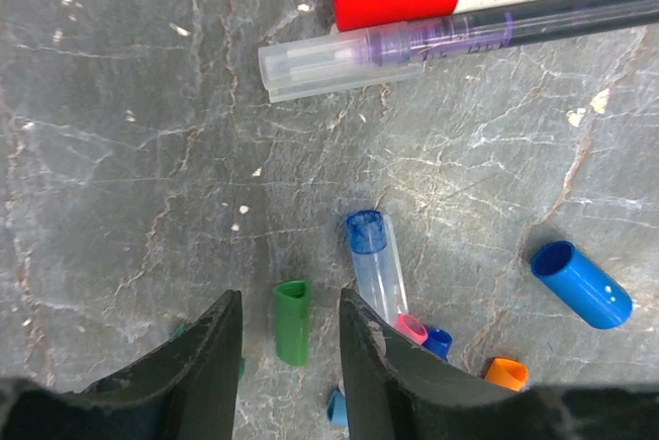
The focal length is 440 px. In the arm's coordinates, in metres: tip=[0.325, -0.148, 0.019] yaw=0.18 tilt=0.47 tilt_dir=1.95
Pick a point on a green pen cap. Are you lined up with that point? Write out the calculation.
Green pen cap: at (293, 322)
Spot straight below the gripper: (290, 297)
Error right in the picture: about 0.001 m
Error up in the picture: about -0.010 m
Picture right, in the arm's axes = (cos(yaw), sin(yaw)) = (cos(0.18), sin(0.18)) = (0.984, 0.179)
Picture up, in the arm's axes = (-sin(yaw), cos(yaw)) = (-0.179, 0.984)
Move = error right * picture right + error up * picture up = 0.001 * (0.984, 0.179) + (-0.010) * (-0.179, 0.984) = (0.003, -0.010) m
New position = tip + move = (0.325, -0.148) + (0.003, -0.010) = (0.328, -0.158) m
Length of the move = sqrt(0.003^2 + (-0.010)^2) = 0.010 m
Lined up (within 0.02 m)? 0.010 < 0.02, so yes
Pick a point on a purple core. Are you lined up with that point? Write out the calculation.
Purple core: at (386, 51)
Spot straight below the gripper: (290, 297)
Error right in the picture: about 0.025 m
Error up in the picture: about 0.077 m
Picture right, in the arm's axes = (cos(yaw), sin(yaw)) = (cos(0.18), sin(0.18)) = (0.984, 0.179)
Picture up, in the arm's axes = (-sin(yaw), cos(yaw)) = (-0.179, 0.984)
Move = error right * picture right + error up * picture up = 0.025 * (0.984, 0.179) + 0.077 * (-0.179, 0.984) = (0.011, 0.080) m
New position = tip + move = (0.325, -0.148) + (0.011, 0.080) = (0.336, -0.068) m
Length of the move = sqrt(0.011^2 + 0.080^2) = 0.081 m
Lined up (within 0.02 m)? 0.081 >= 0.02, so no
